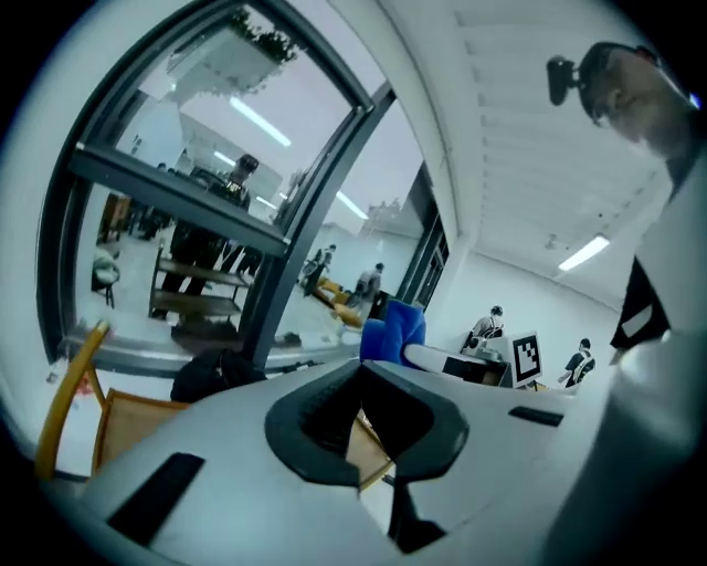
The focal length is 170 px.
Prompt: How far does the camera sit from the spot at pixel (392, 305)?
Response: 0.201 m

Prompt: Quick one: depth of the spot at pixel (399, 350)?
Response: 0.179 m

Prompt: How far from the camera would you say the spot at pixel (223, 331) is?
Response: 0.715 m

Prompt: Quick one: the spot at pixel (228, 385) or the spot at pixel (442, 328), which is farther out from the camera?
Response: the spot at pixel (442, 328)

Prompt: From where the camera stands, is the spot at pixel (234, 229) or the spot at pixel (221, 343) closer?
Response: the spot at pixel (234, 229)

